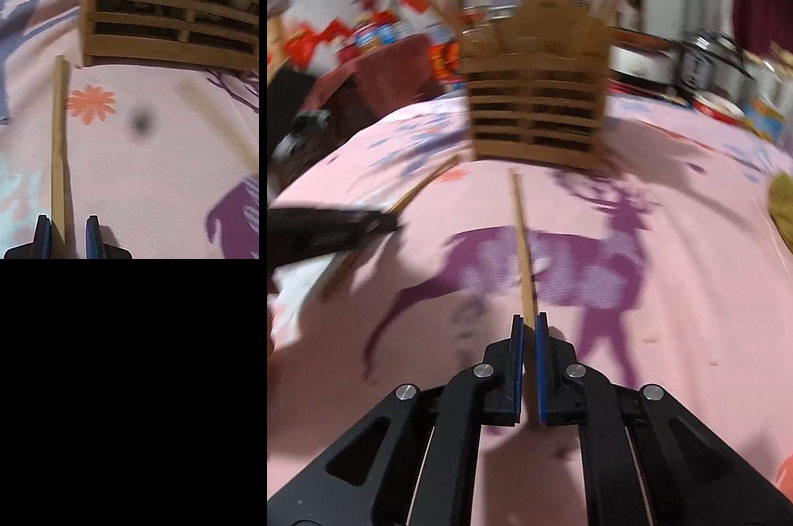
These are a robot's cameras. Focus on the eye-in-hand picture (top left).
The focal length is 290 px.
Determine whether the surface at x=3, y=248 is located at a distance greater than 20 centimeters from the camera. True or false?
False.
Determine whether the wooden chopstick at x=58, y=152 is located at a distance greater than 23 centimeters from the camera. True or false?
False.
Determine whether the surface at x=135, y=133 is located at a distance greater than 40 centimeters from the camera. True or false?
False.
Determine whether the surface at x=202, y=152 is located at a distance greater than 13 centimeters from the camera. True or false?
True.
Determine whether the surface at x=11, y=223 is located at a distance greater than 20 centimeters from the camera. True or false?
False.
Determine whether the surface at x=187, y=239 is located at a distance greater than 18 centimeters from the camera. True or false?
False.
